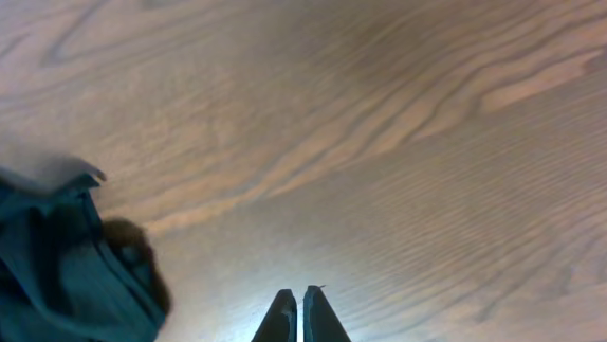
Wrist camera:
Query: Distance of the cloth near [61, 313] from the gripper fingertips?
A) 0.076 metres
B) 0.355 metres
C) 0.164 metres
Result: B
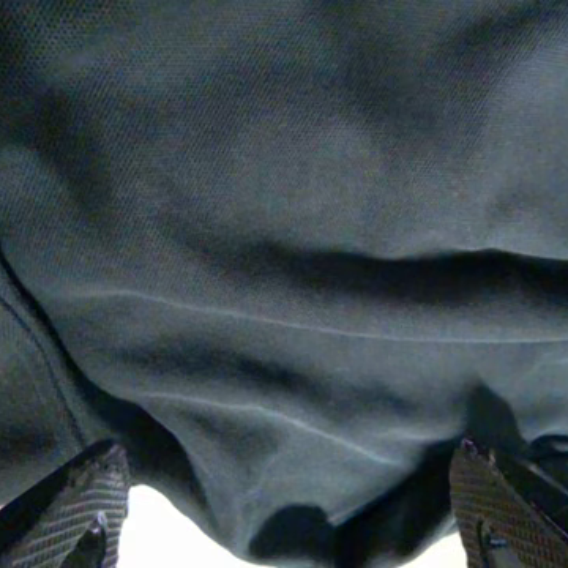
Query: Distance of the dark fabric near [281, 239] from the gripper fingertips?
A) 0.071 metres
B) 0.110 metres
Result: A
